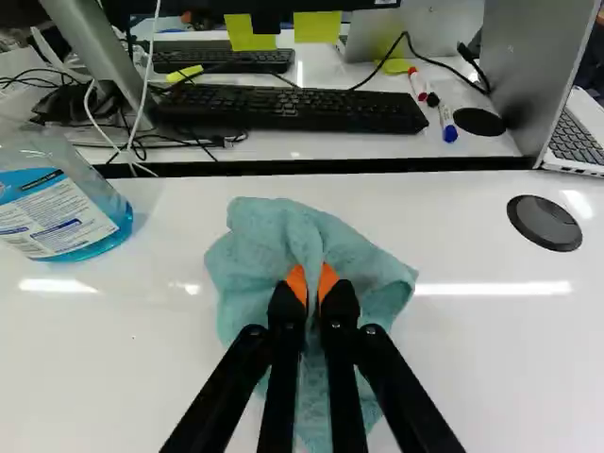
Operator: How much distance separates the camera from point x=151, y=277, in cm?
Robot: That's 23.7 cm.
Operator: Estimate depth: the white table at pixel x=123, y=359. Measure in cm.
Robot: 19.4 cm.
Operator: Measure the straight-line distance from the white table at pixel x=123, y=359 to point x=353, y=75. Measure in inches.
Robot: Roughly 24.0 in in a straight line.
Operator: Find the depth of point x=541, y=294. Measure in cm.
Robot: Around 22.8 cm.
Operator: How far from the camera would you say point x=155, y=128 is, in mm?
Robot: 358 mm or so.
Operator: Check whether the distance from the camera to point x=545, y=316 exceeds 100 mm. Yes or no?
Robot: yes
